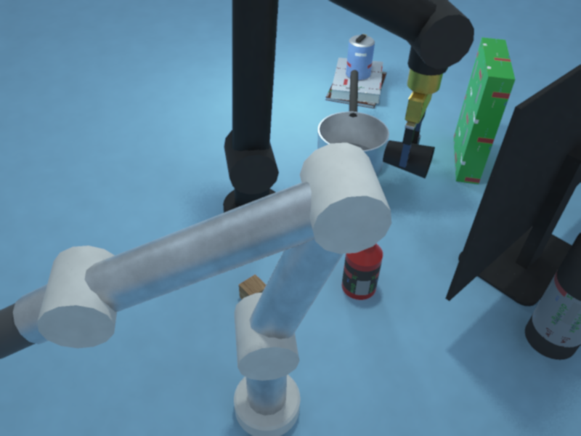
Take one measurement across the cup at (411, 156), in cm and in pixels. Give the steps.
Real span: about 10.0 cm
Edge pixels: (386, 148), (430, 163)
Span in the image = sqrt((430 - 386)^2 + (163 - 148)^2) = 46 px
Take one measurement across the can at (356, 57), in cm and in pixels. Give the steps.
Real span: about 7.1 cm
Edge pixels: (347, 56), (372, 59)
Span in the image = sqrt((372 - 347)^2 + (59 - 56)^2) = 25 px
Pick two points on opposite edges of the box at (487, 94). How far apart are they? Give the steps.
Real span: about 33.2 cm
Edge pixels: (463, 181), (503, 39)
Span in the image = sqrt((503 - 463)^2 + (181 - 39)^2) = 148 px
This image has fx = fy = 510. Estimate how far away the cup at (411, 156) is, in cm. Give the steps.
Distance = focal length * real span / span in the image = 510 * 10.0 / 46 = 110.9 cm
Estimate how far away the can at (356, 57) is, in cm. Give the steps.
Distance = focal length * real span / span in the image = 510 * 7.1 / 25 = 144.8 cm
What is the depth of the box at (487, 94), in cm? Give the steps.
Distance = focal length * real span / span in the image = 510 * 33.2 / 148 = 114.4 cm
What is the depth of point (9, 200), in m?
1.16
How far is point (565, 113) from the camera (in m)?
0.72
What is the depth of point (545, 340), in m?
0.87
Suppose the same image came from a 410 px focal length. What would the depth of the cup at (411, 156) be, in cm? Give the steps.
Distance = focal length * real span / span in the image = 410 * 10.0 / 46 = 89.1 cm
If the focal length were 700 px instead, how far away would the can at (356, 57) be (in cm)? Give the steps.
Distance = focal length * real span / span in the image = 700 * 7.1 / 25 = 198.8 cm
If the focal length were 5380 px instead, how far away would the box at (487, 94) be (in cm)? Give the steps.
Distance = focal length * real span / span in the image = 5380 * 33.2 / 148 = 1206.9 cm
